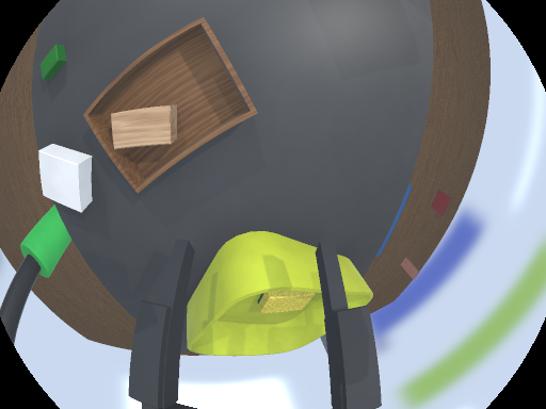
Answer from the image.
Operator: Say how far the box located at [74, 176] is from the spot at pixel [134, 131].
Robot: 85 mm
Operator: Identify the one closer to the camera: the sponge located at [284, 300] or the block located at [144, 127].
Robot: The block
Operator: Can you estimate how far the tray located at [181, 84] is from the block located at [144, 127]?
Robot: 45 mm
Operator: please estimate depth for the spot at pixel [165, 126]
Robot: 109 mm
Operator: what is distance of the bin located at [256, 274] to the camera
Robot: 160 mm
